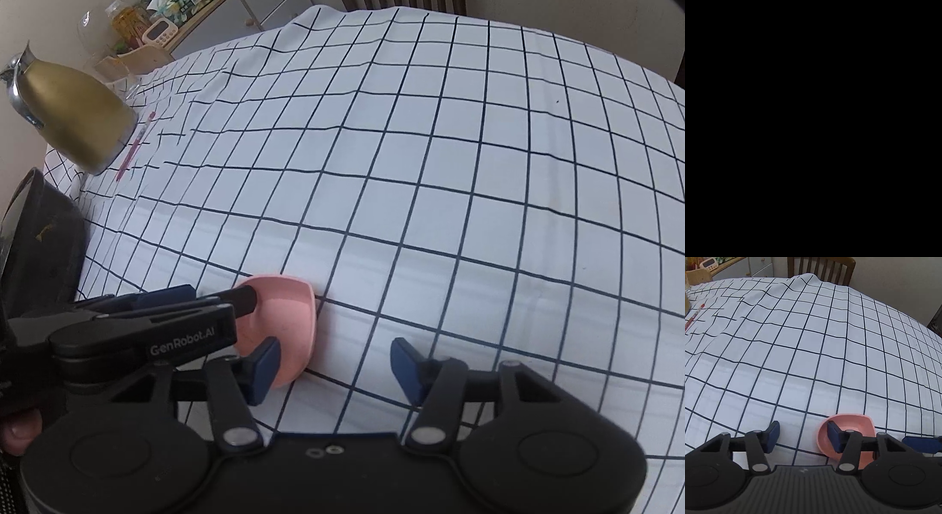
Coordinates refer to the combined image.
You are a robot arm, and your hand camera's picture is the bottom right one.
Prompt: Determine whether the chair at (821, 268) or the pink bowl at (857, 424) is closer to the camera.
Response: pink bowl

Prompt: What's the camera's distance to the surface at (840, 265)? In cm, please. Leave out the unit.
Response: 65.1

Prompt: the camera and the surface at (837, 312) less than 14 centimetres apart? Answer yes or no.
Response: no

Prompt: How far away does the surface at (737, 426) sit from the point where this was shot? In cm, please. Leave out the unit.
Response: 16.2

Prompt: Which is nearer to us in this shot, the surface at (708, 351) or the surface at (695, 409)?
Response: surface at (695, 409)

